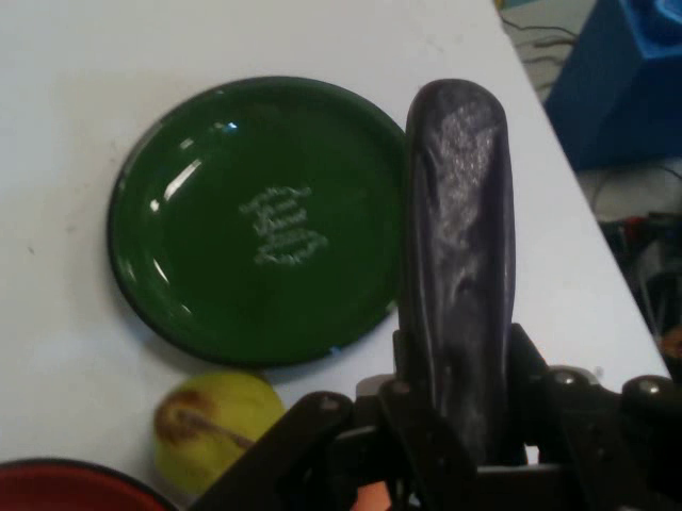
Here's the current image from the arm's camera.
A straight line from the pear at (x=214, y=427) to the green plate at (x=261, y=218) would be 17.6 cm long.
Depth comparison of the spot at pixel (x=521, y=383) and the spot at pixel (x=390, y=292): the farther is the spot at pixel (x=390, y=292).
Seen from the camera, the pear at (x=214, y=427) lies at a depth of 34.5 cm.
